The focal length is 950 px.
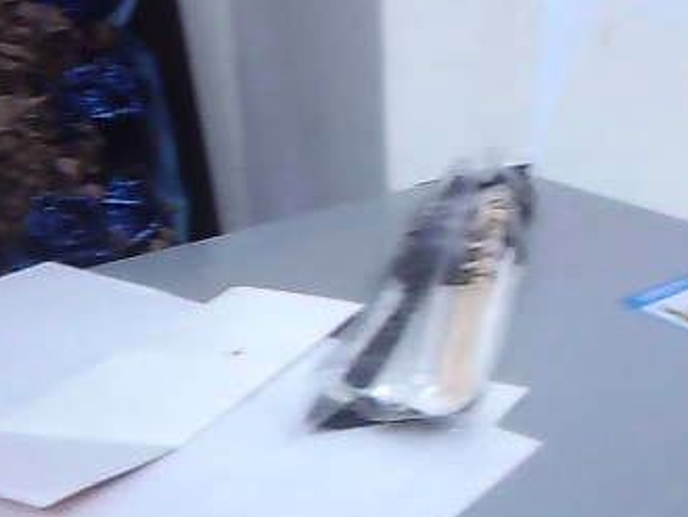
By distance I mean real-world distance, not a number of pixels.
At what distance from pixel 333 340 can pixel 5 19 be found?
12.61 inches

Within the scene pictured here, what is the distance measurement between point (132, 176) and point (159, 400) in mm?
295

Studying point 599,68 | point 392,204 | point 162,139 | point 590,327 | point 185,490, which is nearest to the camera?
point 185,490

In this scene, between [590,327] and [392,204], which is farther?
[392,204]

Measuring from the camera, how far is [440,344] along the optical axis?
11.39 inches

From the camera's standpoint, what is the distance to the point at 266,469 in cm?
24.3

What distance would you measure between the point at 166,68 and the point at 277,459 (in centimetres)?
36.3

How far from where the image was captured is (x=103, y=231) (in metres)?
0.536

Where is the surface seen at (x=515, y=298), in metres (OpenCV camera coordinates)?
(0.062, 0.014, 0.339)

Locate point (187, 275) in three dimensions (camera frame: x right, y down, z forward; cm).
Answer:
(-5.9, 0.7, 36.6)

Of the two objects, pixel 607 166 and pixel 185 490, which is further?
pixel 607 166

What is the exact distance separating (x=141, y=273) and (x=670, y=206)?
0.557m

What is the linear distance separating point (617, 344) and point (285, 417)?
0.113 metres

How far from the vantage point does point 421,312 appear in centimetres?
31.0

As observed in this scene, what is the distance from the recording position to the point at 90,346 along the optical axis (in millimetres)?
309

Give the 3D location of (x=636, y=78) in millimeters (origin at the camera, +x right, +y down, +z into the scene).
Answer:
(224, -138, 718)

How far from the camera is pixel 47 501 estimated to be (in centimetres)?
22.8

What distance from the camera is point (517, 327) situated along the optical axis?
12.47 inches

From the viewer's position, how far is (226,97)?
2.406 feet

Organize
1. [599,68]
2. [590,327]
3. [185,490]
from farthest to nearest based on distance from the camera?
[599,68], [590,327], [185,490]

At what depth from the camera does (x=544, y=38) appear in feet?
2.128

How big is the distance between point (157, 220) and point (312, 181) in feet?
0.490
